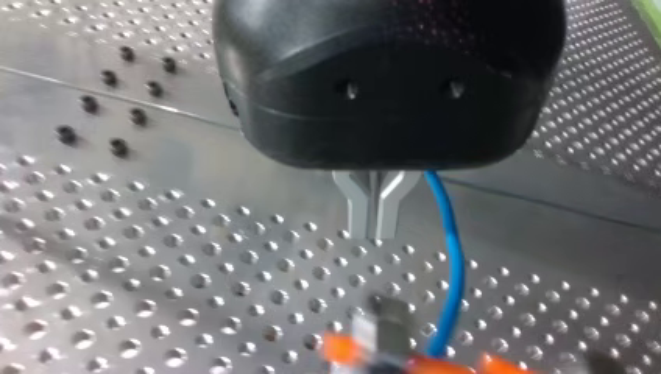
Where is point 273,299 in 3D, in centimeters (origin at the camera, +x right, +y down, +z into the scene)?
(-3.1, 5.2, 24.1)

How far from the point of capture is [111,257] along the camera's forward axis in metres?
0.235

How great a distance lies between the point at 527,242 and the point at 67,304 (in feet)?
0.868

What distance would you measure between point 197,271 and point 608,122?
1.280 ft

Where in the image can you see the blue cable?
(451, 264)

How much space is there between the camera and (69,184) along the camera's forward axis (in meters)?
0.259

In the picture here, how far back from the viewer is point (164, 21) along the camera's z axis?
380 mm

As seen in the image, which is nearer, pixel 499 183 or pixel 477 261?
pixel 477 261

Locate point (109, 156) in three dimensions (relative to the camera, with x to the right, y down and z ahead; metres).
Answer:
(-0.131, -0.024, 0.277)

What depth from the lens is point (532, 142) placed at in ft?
1.265

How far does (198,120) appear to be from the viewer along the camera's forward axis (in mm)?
314

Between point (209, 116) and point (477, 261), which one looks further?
point (209, 116)

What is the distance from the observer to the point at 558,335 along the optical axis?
266 mm

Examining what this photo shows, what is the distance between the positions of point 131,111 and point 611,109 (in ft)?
1.386

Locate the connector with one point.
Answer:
(387,331)

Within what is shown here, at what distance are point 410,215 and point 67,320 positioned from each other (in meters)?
0.194

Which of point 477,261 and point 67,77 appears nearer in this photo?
point 477,261

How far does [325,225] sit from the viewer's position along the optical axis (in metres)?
0.280

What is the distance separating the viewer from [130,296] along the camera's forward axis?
0.224 meters
